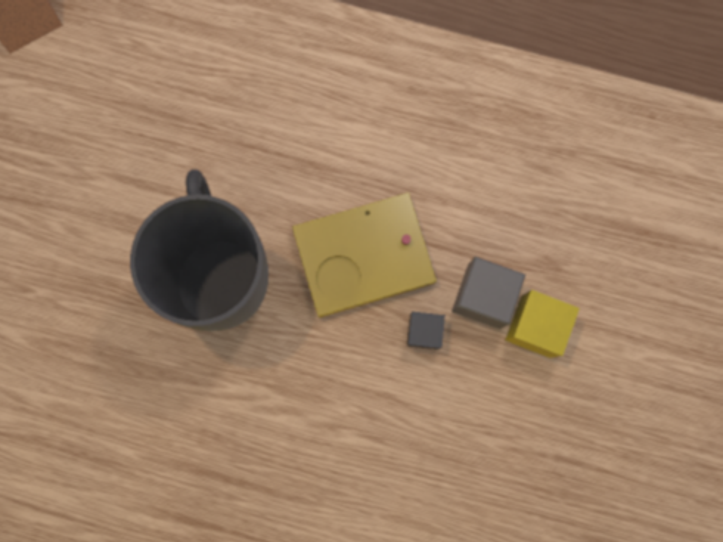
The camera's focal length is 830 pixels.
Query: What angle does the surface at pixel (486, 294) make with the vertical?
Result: About 90 deg.
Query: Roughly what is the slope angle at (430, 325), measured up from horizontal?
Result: About 0 deg.
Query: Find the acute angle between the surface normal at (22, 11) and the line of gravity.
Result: About 73 deg.
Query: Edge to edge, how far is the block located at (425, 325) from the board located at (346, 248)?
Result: About 1.8 cm.
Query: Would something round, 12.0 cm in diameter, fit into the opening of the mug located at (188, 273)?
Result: No.
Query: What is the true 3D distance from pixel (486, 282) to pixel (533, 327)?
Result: About 4.9 cm.
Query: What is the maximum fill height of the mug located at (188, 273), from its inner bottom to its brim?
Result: About 11.4 cm.
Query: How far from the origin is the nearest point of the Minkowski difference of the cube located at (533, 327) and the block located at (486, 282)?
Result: About 0.7 cm.
